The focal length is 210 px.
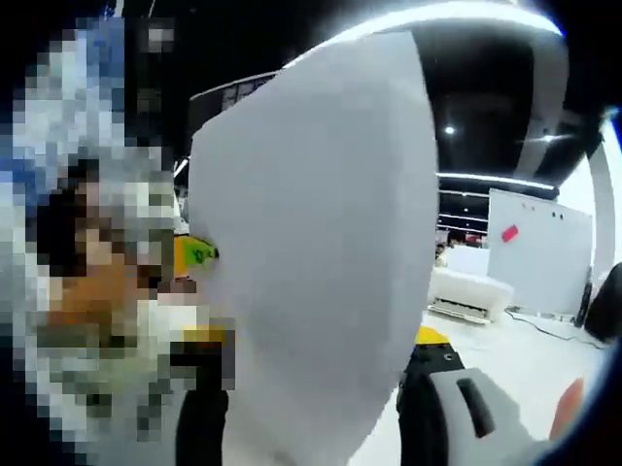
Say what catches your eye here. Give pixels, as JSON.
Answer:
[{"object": "papers", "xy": [311, 252]}]

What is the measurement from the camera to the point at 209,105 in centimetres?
75.5

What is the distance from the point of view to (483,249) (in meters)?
0.778

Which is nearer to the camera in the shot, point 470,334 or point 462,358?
point 462,358

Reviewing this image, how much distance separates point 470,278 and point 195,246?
0.844 m

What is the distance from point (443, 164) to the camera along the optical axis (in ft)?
10.396

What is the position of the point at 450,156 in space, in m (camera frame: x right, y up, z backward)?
(2.486, 1.418, -2.850)

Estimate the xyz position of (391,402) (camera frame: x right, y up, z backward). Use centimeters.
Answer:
(11.2, -23.5, -19.9)

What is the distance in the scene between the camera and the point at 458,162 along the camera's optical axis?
2869mm

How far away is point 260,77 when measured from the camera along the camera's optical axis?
2.144 ft

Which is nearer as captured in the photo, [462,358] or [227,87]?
[462,358]

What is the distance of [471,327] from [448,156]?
3.524 metres

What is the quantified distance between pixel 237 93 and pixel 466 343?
1220 mm

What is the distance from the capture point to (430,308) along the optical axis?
25.21 inches

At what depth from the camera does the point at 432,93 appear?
175.2 centimetres

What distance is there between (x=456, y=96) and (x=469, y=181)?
2.613 meters

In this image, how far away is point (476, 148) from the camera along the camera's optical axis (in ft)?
7.370
